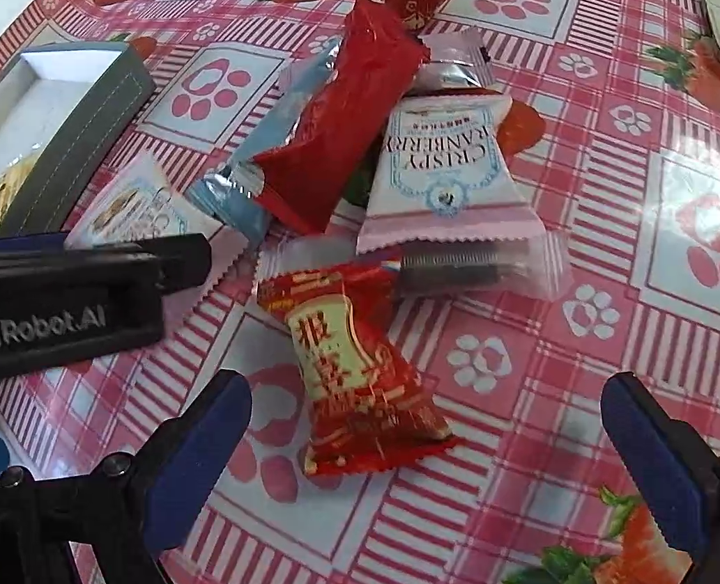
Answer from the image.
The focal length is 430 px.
In the actual world, pixel (174, 470) is how far from pixel (606, 557)? Measure in inches. Digits only.
4.7

In the actual world, pixel (512, 229) is how far from pixel (592, 333)? Measure in inches. Digits only.
1.7

In the actual world, pixel (388, 127) is how far from pixel (495, 193)? Measure in inches. Digits only.
1.9

Would pixel (592, 333) be farther from the viewpoint than pixel (388, 127)? (yes/no)
No.

Given pixel (174, 470) and pixel (512, 229), return the one closer to the camera.
pixel (174, 470)

Give me the depth of pixel (606, 557). Measure in inches. Digits only.
3.8

How far away does pixel (361, 65) sit from the point where this was shot? Measure in inches. Digits only.
5.2

Give the depth of pixel (495, 193) relative to the camera. Measure in inches. Digits only.
4.8

